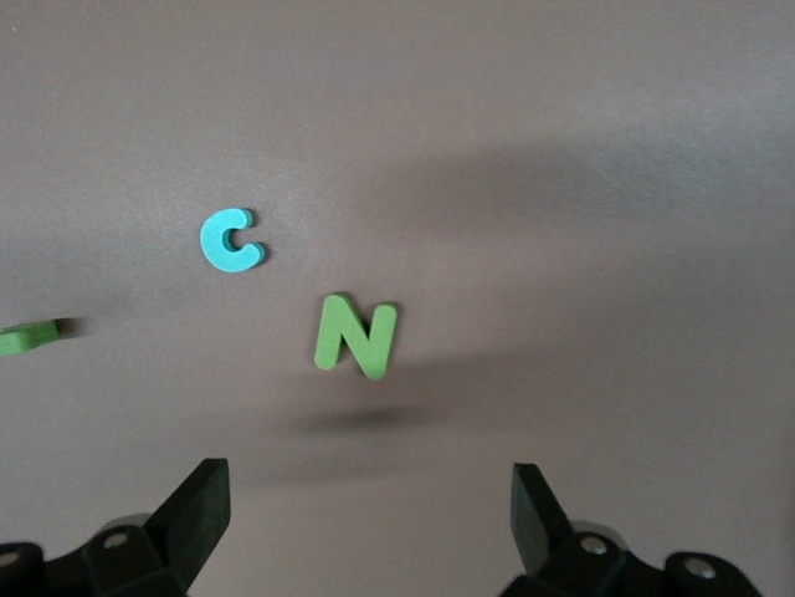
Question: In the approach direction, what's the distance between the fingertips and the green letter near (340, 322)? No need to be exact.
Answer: approx. 0.04m

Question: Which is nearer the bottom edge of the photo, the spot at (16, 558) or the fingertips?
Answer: the spot at (16, 558)

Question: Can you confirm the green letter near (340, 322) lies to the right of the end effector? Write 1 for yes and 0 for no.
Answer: 0

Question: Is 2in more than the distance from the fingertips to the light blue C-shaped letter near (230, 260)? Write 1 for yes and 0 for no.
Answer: 0

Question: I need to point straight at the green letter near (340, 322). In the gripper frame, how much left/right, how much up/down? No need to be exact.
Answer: 0.01m to the left / 0.05m up

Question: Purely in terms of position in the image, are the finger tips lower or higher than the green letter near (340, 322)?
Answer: lower

